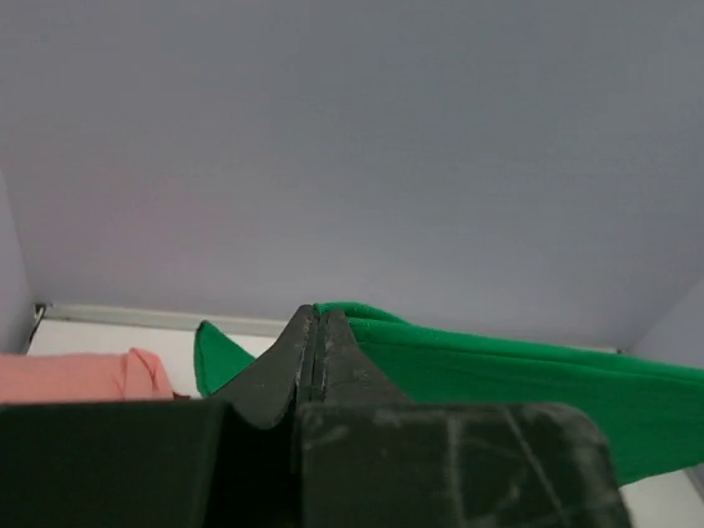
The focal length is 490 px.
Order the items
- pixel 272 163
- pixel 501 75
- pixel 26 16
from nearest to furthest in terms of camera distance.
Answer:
pixel 26 16, pixel 501 75, pixel 272 163

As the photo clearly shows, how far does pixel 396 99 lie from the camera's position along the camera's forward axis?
0.615 metres

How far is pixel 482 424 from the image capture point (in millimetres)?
34

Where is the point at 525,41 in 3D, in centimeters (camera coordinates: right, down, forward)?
(20.8, -26.7, 58.4)

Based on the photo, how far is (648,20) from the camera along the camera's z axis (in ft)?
1.914

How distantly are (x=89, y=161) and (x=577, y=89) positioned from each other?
644 millimetres

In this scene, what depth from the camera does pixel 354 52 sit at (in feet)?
1.868

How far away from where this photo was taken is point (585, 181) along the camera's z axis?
740 mm

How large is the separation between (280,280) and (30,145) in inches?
15.67

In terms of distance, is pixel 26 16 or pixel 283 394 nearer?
pixel 283 394

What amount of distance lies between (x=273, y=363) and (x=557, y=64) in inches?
25.09

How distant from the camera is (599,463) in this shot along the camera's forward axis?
0.107ft

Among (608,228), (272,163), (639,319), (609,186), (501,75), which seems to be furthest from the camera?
(639,319)

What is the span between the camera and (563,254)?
84.5 cm

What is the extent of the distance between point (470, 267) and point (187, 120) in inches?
19.91

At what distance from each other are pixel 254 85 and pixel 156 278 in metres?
0.364

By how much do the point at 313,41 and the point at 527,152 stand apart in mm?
338

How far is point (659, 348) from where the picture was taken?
40.09 inches

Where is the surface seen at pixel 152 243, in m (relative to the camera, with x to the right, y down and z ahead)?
(-0.301, -0.031, 0.727)

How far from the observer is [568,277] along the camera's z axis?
34.82 inches

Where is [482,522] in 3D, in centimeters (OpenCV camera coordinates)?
(0.8, 1.6, 3.0)

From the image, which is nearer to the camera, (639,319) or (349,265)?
(349,265)

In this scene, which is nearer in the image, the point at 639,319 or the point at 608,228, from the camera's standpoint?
the point at 608,228
